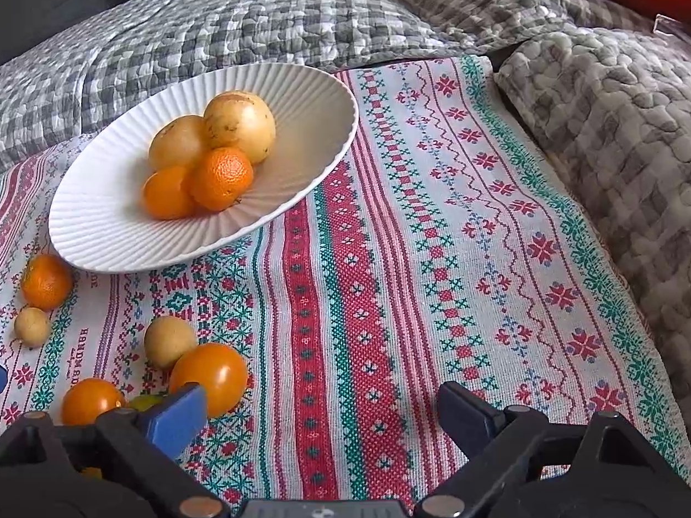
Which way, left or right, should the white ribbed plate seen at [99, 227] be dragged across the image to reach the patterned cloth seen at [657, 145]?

right

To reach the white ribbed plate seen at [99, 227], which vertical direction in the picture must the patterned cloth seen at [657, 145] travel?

down

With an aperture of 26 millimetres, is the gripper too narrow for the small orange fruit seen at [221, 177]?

yes

